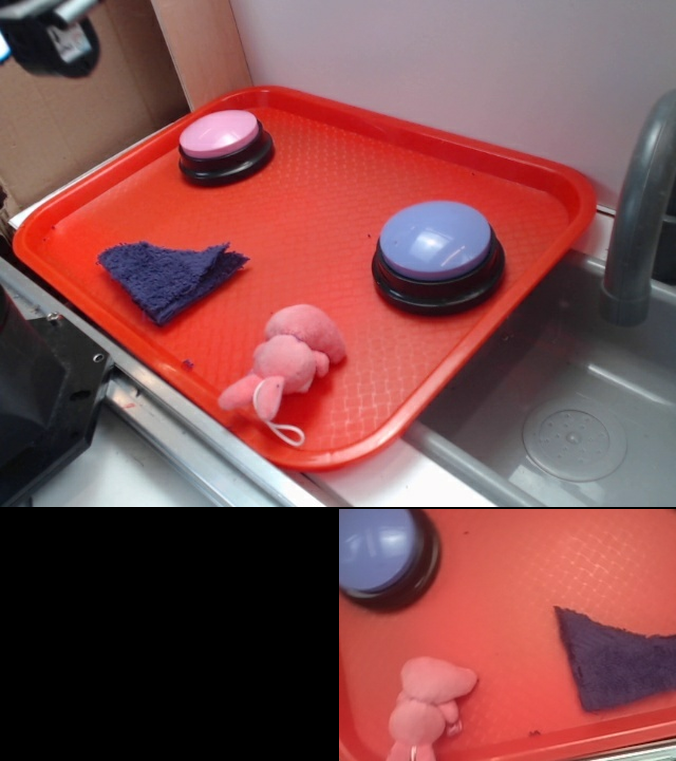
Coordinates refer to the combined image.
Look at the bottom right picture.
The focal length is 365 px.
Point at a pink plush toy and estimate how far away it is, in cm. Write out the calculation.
Location: (422, 715)
Edges: (390, 715), (459, 732)
Apparent size = sqrt((459 - 390)**2 + (732 - 715)**2) = 71 px
Real size ~ 4.7 cm
Distance from the camera = focal length * real size / apparent size = 365 * 4.7 / 71 = 24.2 cm
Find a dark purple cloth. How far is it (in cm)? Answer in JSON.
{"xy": [634, 661], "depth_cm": 24.9}
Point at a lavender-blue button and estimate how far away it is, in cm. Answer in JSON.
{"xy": [372, 542], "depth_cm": 23.9}
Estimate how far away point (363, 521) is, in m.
0.24
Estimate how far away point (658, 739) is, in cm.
25.8
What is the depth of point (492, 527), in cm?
27.1
